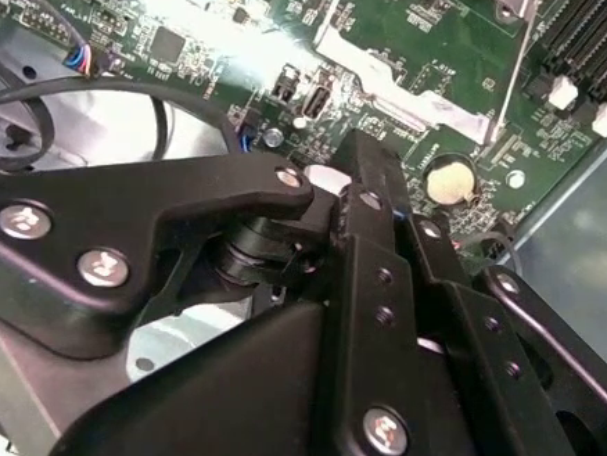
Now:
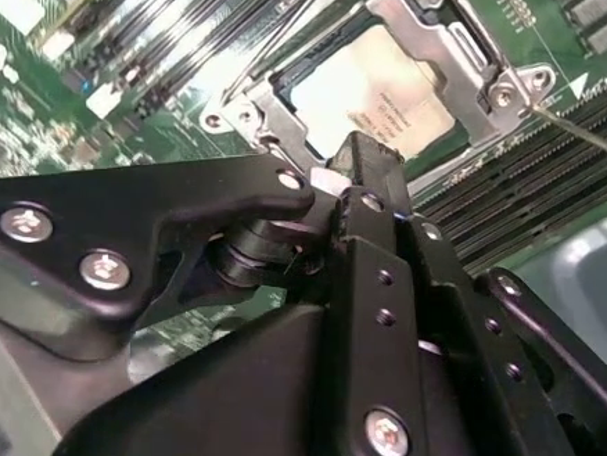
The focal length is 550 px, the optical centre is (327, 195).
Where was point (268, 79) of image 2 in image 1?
out of view
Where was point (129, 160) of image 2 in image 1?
[300, 3]
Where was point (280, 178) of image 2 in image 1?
on the gripper
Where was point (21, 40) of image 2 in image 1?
out of view
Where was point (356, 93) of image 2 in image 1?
out of view
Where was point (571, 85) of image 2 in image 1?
out of view
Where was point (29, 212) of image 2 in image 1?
on the gripper
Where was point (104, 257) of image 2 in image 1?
on the gripper
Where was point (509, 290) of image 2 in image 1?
on the gripper
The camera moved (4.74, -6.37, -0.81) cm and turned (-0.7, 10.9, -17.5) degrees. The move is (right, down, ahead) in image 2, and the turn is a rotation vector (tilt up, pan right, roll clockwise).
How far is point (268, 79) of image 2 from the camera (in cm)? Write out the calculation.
Match in image 1: out of view, so can't triangulate
Estimated depth ≈ 17.7 cm
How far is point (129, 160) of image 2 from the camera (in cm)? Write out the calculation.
Match in image 1: (300, 3)
Lens distortion: small
With the camera's turn undone = (300, 3) rotated by (0.7, -10.9, 17.5) degrees = (256, -23)
Shift in y = -23 − 160 = -183 px
Pixels from centre = -23 − 195 = -218 px
Depth = (focal length × move down − pixels from centre × move ahead) / shift = (550 × (-6.37) − (-218) × (-0.81)) / (-183) = (-3503.5 − 176.58) / (-183) = -3680.08 / (-183) = 20.1 cm
